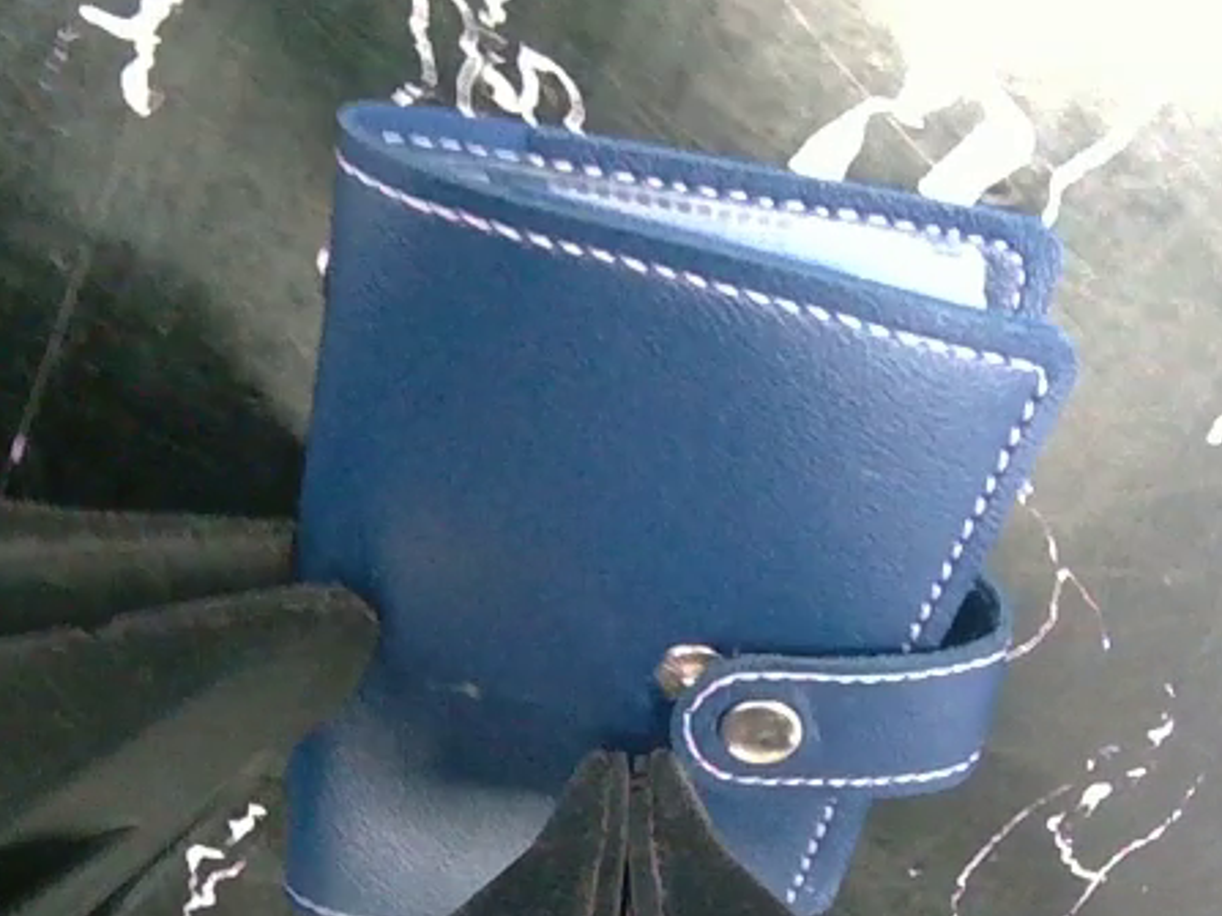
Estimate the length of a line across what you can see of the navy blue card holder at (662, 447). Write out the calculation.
Real size ≈ 8.5 cm
Edges: (300, 511), (1002, 602)
Size in the image = √((1002 − 300)² + (602 − 511)²) = 708 px
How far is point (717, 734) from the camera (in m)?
0.139
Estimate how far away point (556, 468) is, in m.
0.127
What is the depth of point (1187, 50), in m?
0.119
